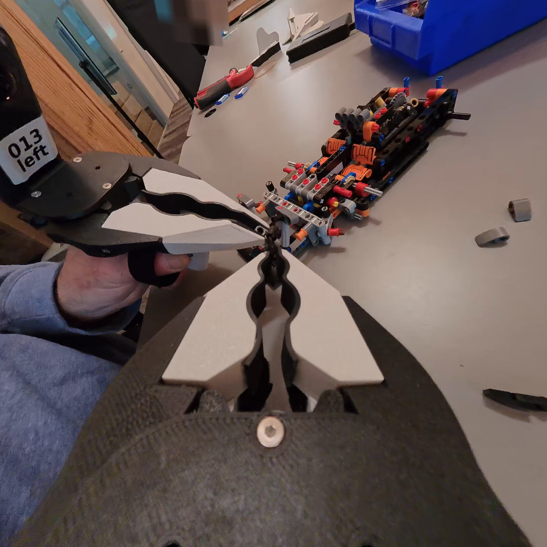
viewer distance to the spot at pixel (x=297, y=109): 37 centimeters
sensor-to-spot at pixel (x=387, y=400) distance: 6 centimeters
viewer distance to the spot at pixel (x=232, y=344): 7 centimeters
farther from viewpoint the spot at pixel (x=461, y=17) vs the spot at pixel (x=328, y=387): the spot at pixel (x=461, y=17)
